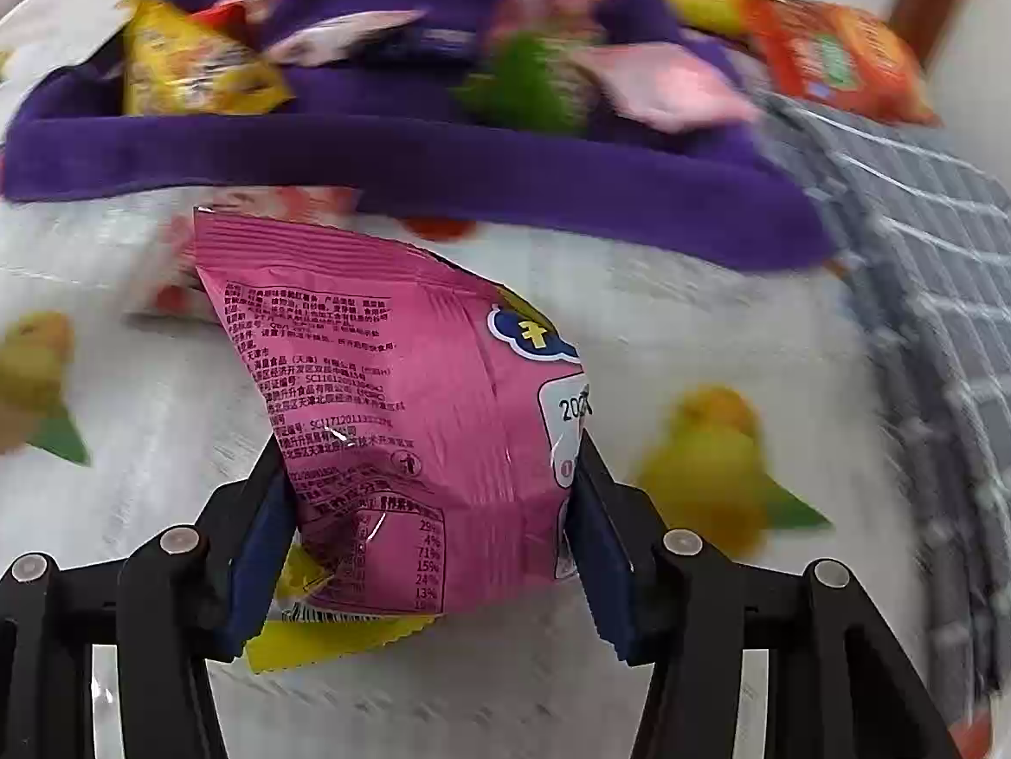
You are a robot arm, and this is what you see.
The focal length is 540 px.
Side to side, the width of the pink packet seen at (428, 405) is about 5.7 centimetres.
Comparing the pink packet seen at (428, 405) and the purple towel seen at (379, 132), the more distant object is the purple towel.
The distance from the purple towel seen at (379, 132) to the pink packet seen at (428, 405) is 11.8 centimetres.
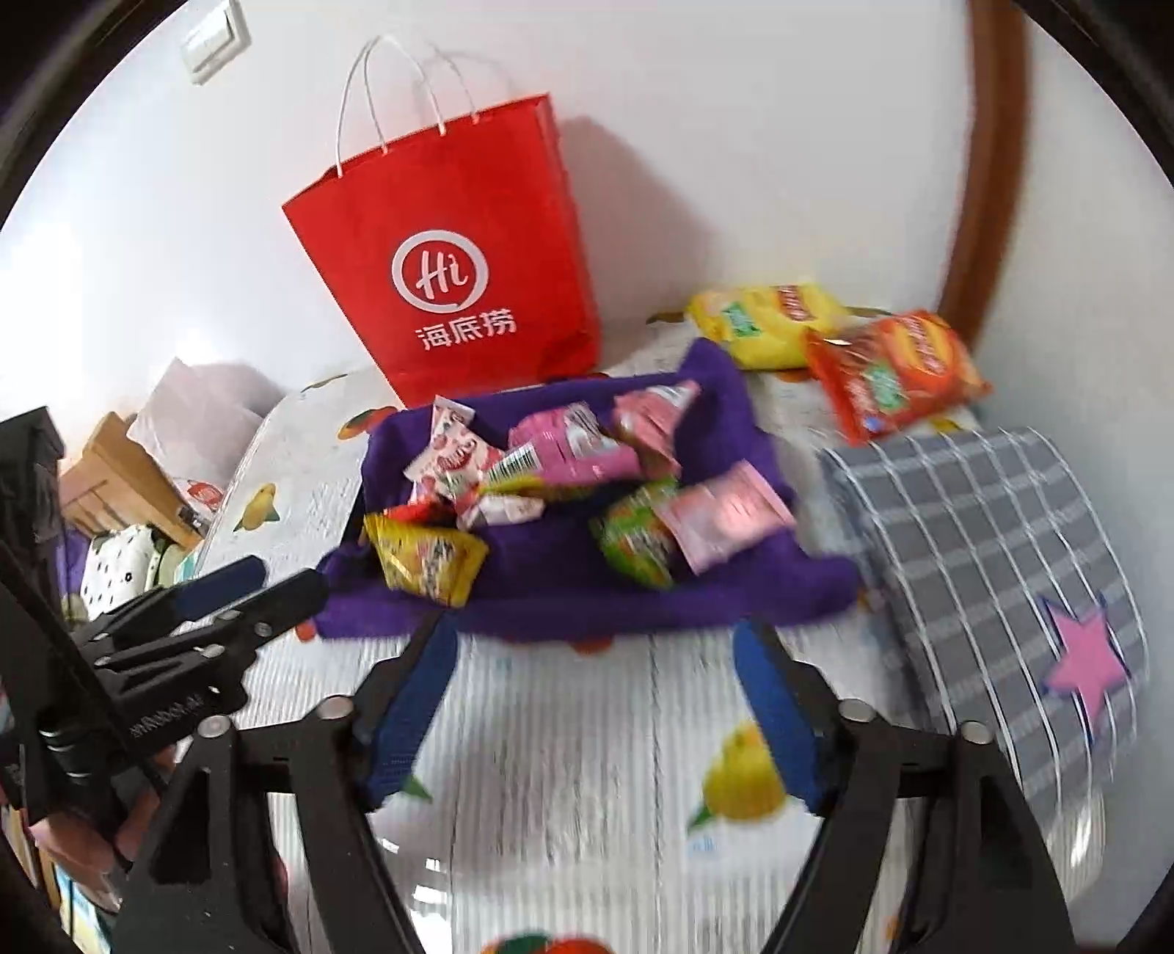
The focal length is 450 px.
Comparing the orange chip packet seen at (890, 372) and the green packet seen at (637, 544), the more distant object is the orange chip packet.
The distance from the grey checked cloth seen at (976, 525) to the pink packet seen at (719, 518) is 20.9 centimetres.
